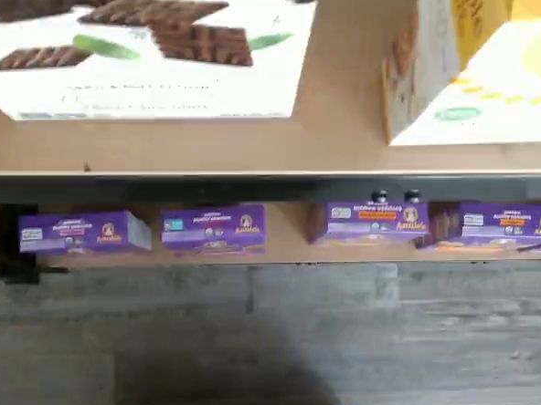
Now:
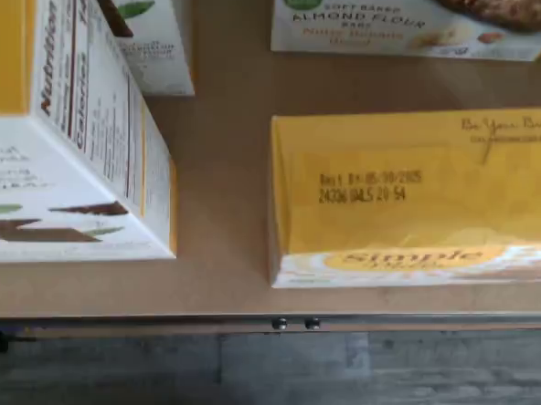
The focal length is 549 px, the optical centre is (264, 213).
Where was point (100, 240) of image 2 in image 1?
[251, 63]
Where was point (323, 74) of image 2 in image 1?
out of view
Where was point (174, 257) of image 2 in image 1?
[289, 118]
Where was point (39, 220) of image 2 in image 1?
[225, 5]
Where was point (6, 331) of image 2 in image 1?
[40, 261]
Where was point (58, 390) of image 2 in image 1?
[91, 320]
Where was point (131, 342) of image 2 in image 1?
[163, 273]
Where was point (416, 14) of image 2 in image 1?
out of view
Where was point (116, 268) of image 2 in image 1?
[231, 125]
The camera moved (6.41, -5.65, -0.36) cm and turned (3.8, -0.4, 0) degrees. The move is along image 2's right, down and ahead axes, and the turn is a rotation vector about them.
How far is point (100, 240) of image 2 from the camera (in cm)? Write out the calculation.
Match in image 1: (251, 63)
Lens distortion: small
With the camera's turn undone = (251, 63) rotated by (-3.8, 0.4, 0) degrees = (255, 102)
Parallax in x = 255 - 100 = 155 px
Pixels from centre = 255 - 264 = -9 px
Depth = (focal length * move right - pixels from centre * move ahead) / parallax = (549 * 6.41 - (-9) * (-0.36)) / 155 = (3519.09 - 3.24) / 155 = 3515.85 / 155 = 22.7 cm
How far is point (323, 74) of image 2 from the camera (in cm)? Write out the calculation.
Match in image 1: out of view, so can't triangulate
Depth by eye ≈ 32.1 cm
